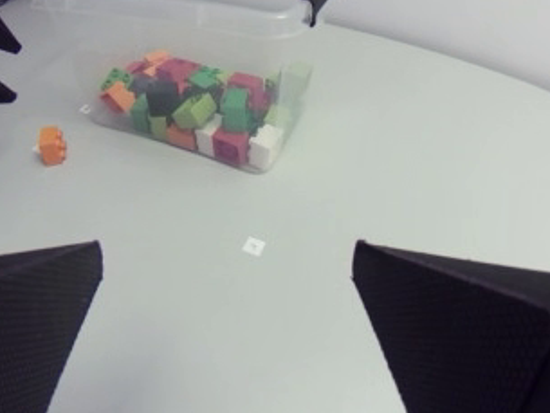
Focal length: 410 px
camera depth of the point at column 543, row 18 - 490 mm
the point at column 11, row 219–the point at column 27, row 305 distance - 360 mm
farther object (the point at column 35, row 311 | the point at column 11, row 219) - The point at column 11, row 219
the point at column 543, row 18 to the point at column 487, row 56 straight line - 122 mm
